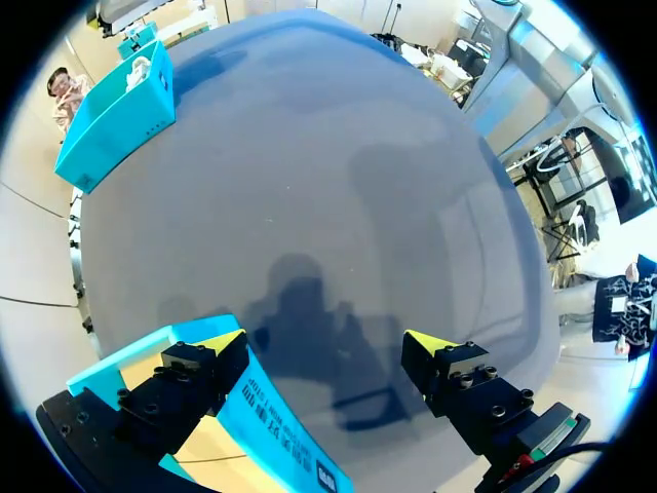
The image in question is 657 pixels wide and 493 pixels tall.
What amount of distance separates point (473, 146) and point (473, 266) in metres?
0.284

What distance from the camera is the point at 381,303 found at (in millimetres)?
284

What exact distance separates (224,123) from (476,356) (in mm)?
453

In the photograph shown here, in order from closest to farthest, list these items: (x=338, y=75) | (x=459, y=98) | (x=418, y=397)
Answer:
1. (x=418, y=397)
2. (x=338, y=75)
3. (x=459, y=98)

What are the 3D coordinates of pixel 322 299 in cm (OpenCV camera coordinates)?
(-0.5, 6.2, 27.8)

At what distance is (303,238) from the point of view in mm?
291

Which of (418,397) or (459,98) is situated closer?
(418,397)

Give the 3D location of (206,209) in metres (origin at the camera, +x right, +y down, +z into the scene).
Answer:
(-0.180, -0.064, 0.287)

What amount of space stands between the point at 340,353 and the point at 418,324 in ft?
0.393

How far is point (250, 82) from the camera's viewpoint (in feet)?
1.143

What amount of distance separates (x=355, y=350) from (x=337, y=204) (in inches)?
8.04

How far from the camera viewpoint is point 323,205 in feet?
0.994

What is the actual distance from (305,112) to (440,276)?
36.4 cm

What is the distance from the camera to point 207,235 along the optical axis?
280mm

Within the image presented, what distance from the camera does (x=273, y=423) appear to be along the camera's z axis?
175mm

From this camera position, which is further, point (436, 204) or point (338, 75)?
point (338, 75)

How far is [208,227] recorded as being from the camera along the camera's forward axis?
282 millimetres

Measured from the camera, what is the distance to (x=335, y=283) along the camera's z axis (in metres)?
0.283

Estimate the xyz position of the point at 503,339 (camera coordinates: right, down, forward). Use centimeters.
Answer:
(34.2, 17.0, 28.9)

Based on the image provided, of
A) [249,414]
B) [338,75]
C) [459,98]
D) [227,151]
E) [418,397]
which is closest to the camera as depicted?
[249,414]

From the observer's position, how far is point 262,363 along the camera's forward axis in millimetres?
253

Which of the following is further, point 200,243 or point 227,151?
point 227,151

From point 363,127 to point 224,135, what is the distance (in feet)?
0.821
